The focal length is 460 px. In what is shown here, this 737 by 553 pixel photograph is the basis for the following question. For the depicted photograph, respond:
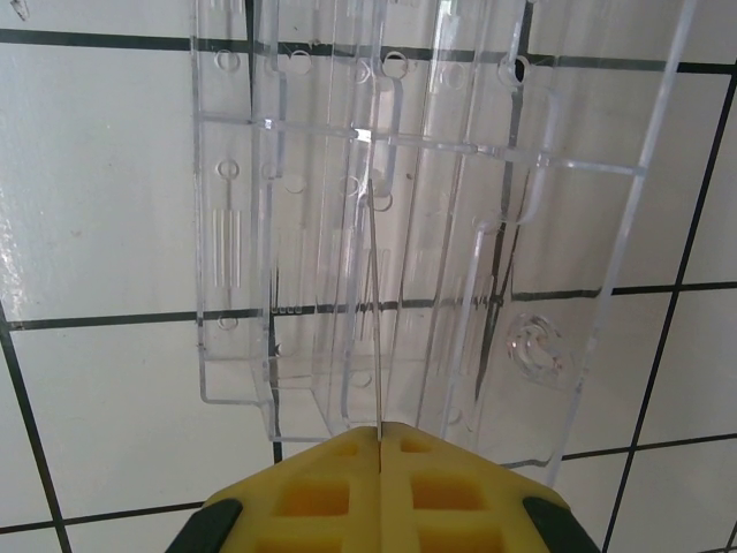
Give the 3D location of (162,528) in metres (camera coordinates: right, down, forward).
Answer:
(-0.100, 0.120, 0.219)

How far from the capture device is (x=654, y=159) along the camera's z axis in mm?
199

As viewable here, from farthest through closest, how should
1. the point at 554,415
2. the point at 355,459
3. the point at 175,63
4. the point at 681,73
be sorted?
the point at 554,415, the point at 681,73, the point at 175,63, the point at 355,459

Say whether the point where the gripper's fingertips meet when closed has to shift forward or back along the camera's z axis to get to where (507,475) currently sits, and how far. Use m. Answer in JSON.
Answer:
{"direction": "back", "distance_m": 0.025}

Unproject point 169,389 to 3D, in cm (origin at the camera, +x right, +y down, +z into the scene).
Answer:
(-8.5, 4.7, 19.4)

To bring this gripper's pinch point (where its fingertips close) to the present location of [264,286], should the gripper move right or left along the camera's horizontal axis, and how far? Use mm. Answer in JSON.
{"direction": "left", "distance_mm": 44}

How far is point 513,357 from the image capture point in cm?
22.2

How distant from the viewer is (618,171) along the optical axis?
198 mm

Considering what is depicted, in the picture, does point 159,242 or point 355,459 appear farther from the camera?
point 159,242

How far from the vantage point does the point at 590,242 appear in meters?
0.207

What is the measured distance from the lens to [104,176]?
0.161 m

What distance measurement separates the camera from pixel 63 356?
0.180 meters

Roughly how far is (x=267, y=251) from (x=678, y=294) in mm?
203

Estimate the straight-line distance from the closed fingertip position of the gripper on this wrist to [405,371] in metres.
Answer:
0.121

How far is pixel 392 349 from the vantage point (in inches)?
8.14

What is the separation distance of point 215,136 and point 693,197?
212 mm

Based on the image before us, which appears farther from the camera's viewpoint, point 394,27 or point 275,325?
point 275,325

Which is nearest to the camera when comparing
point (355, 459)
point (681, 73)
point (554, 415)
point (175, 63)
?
point (355, 459)

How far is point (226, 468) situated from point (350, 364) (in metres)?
0.078

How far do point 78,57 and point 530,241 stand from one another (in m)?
0.183

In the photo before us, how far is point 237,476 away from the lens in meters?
0.216

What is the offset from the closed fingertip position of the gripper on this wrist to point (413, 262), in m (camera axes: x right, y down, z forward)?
(0.017, -0.043, 0.101)

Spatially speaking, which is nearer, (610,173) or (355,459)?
(355,459)

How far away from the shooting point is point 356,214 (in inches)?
7.17

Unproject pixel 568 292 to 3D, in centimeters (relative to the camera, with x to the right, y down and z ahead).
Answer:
(9.5, 0.5, 21.5)

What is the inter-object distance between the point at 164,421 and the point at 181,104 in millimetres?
132

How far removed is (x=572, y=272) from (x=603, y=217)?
0.092 feet
